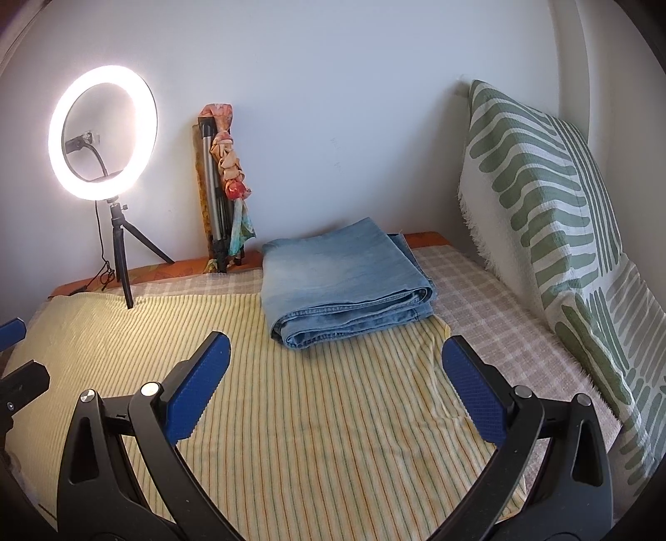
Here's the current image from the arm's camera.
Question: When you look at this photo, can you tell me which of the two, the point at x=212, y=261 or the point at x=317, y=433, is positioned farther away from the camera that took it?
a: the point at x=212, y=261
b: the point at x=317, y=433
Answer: a: the point at x=212, y=261

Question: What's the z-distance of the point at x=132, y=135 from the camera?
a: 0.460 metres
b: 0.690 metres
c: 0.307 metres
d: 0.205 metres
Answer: c: 0.307 metres

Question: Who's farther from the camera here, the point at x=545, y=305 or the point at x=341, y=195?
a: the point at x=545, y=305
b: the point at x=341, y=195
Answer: b: the point at x=341, y=195

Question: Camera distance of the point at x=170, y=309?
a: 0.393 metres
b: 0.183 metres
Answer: a: 0.393 metres

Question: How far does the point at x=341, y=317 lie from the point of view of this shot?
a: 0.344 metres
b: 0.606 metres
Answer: a: 0.344 metres

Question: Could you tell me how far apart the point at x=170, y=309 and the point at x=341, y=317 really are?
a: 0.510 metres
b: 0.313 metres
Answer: b: 0.313 metres

